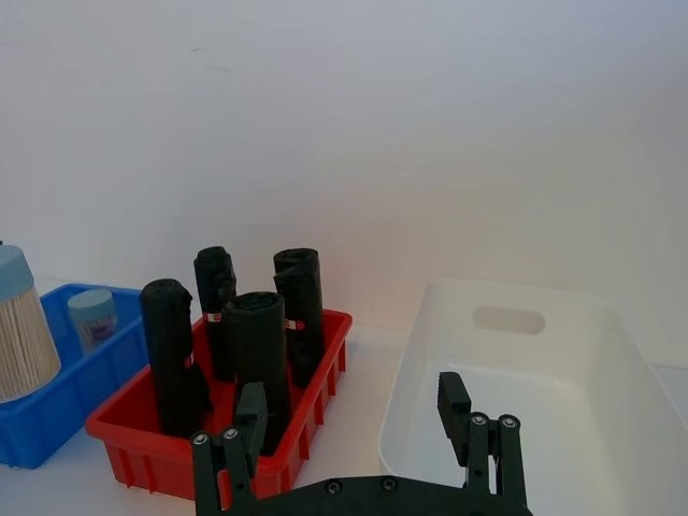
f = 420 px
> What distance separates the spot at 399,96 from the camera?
48.9 centimetres.
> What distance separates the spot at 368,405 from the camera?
46.9 centimetres.
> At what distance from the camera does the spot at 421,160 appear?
51.1 centimetres.
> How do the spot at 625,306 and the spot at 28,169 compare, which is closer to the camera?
The spot at 625,306.
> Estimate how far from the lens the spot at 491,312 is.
49.4 centimetres.
